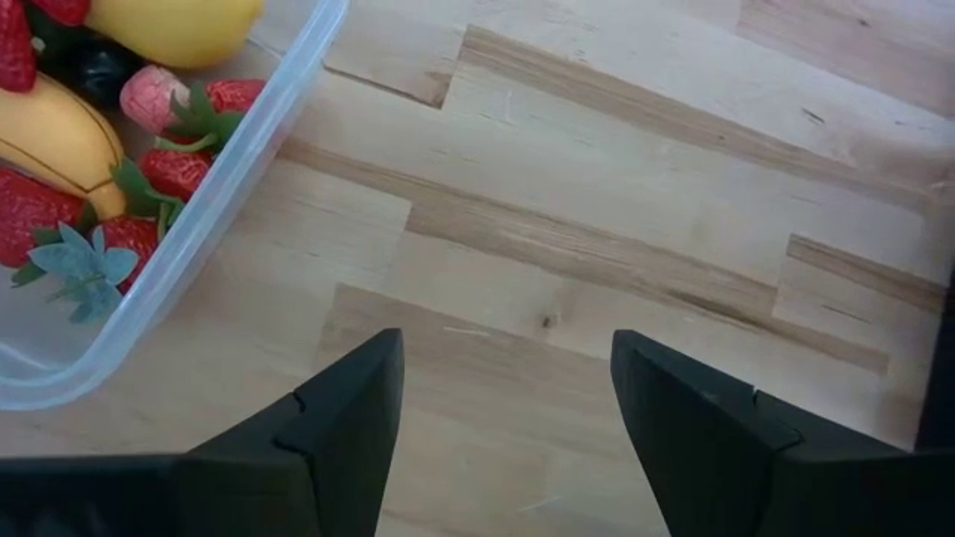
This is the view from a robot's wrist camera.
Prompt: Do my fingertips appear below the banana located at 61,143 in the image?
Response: Yes.

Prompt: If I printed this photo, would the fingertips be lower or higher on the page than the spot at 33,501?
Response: In the photo, the fingertips appear higher than the spot at 33,501.

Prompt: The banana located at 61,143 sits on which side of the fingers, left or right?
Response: I'd say left.

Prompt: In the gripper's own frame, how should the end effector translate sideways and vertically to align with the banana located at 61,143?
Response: It's 0.156 m left and 0.037 m up in the gripper's frame.

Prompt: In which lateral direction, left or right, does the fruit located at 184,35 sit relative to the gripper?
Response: I'm going with left.

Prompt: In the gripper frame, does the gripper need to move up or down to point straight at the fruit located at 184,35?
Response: To aim directly at the fruit located at 184,35, the end effector must shift, in its own frame, up.

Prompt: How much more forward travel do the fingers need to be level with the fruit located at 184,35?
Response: It's 0.099 m.

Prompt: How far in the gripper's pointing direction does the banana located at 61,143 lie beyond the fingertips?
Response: Approx. 0.077 m.

